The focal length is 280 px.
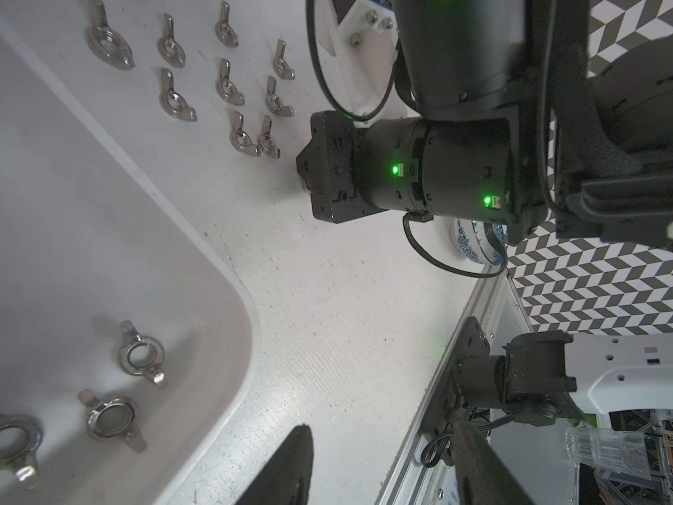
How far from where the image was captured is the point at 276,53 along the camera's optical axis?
0.923 feet

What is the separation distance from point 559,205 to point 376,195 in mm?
106

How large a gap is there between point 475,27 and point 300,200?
0.188 metres

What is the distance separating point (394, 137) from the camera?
17.0 centimetres

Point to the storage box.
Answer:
[213,280]

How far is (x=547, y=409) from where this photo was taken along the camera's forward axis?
258 mm

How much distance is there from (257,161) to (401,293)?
0.680 feet

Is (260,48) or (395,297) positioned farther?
(395,297)

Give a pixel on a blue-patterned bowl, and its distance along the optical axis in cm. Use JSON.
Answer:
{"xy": [473, 244], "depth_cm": 38.5}

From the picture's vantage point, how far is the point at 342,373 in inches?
10.31

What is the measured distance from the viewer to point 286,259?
25.1 cm

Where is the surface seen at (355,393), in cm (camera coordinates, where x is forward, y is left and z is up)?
(26.6, -2.0, -12.8)

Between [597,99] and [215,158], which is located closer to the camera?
[597,99]

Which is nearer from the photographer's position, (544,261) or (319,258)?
(319,258)

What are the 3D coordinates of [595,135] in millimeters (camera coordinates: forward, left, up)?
(95, -94, 40)

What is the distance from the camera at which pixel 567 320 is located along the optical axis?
527 mm

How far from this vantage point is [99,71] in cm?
19.6

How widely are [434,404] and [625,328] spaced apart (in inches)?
17.93

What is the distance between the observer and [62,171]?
173 millimetres
